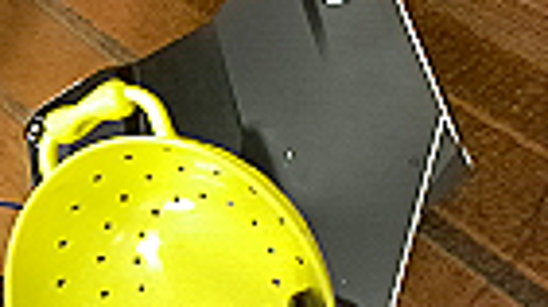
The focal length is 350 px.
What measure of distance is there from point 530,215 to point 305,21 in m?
0.499

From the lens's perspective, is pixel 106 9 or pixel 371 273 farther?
pixel 106 9

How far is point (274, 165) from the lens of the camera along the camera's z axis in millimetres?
455

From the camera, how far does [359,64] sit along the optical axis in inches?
16.17

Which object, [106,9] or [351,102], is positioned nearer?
[351,102]

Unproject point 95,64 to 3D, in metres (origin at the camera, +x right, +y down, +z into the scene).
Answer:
(-0.474, -0.238, 0.916)

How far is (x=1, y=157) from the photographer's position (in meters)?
1.033

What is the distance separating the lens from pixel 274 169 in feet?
1.490

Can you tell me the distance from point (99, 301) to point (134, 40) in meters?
0.852

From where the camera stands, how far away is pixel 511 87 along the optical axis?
605 millimetres

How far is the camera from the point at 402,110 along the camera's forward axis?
0.395m

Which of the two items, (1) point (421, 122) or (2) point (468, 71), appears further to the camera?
(2) point (468, 71)

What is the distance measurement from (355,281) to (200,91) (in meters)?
0.323

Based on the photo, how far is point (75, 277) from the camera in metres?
0.136

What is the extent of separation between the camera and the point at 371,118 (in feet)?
1.338

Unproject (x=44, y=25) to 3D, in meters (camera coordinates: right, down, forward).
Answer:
(-0.640, -0.359, 0.958)

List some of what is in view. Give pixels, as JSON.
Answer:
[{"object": "yellow colander", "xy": [161, 250]}]

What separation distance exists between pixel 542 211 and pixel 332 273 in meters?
0.425
